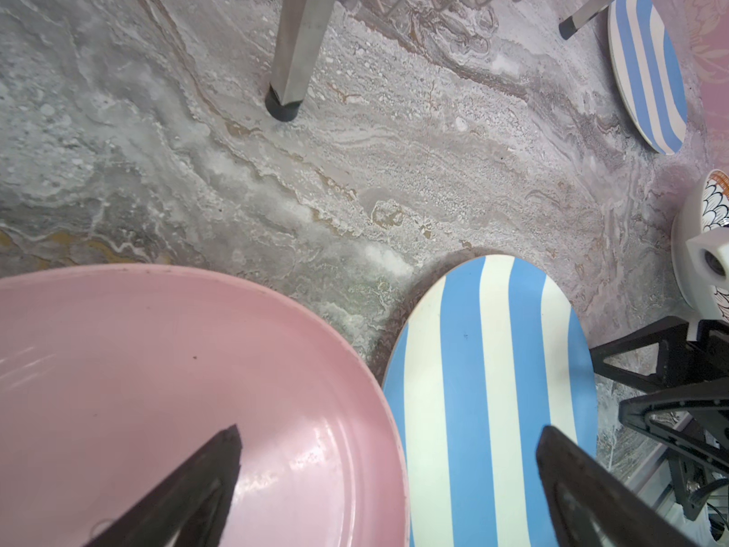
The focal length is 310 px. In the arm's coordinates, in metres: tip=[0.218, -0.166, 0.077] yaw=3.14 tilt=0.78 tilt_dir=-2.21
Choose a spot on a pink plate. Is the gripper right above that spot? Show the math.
Pink plate: pixel (110, 363)
Where the gripper would land: (335, 404)
Gap right in the image ≈ -0.079 m
Gap up in the image ≈ 0.022 m
Image right, in the arm's axes = (cos(yaw), sin(yaw)) = (cos(3.14), sin(3.14)) = (-1.000, 0.002)
Image up, in the arm's axes = (-sin(yaw), cos(yaw)) = (-0.002, -1.000)
Move = gap right × image right + gap up × image up = -0.079 × (-1.000, 0.002) + 0.022 × (-0.002, -1.000) = (0.079, -0.022) m
New position = tip + move = (0.218, -0.166) + (0.079, -0.022) = (0.297, -0.188) m
Length of the move = √(0.079² + (-0.022)²) = 0.082 m
Lined up (within 0.02 m)? 0.082 ≥ 0.02, so no
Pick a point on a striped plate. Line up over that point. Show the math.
Striped plate: pixel (490, 365)
Where the gripper would land: (335, 404)
Gap right in the image ≈ 0.116 m
Gap up in the image ≈ 0.003 m
Image right, in the arm's axes = (cos(yaw), sin(yaw)) = (cos(3.14), sin(3.14)) = (-1.000, 0.002)
Image up, in the arm's axes = (-sin(yaw), cos(yaw)) = (-0.002, -1.000)
Move = gap right × image right + gap up × image up = 0.116 × (-1.000, 0.002) + 0.003 × (-0.002, -1.000) = (-0.116, -0.003) m
New position = tip + move = (0.218, -0.166) + (-0.116, -0.003) = (0.102, -0.169) m
Length of the move = √((-0.116)² + (-0.003)²) = 0.116 m
Lined up before the move (within 0.02 m)? 0.116 ≥ 0.02, so no
